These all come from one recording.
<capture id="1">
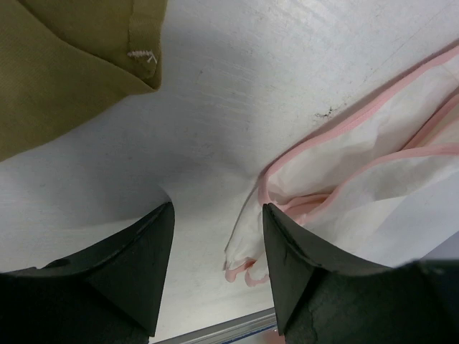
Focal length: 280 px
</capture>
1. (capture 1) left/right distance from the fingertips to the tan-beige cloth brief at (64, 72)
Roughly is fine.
left: 42 mm
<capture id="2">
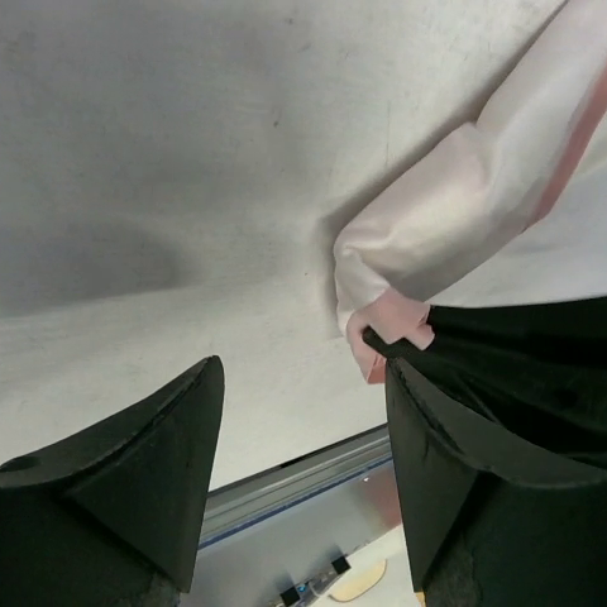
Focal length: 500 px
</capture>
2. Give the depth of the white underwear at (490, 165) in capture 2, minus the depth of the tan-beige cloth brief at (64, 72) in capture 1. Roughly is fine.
100 mm
